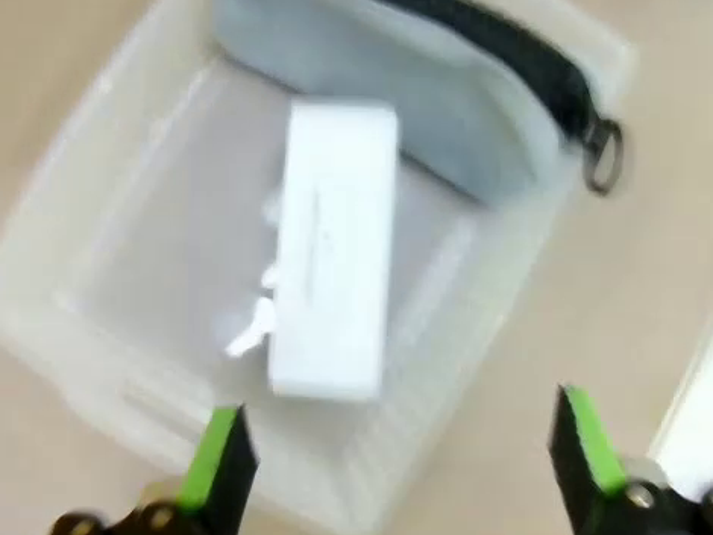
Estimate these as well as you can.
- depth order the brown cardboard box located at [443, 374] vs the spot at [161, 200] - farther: Not in frame
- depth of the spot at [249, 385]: 30 cm
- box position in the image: [332, 249]
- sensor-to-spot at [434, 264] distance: 32 cm
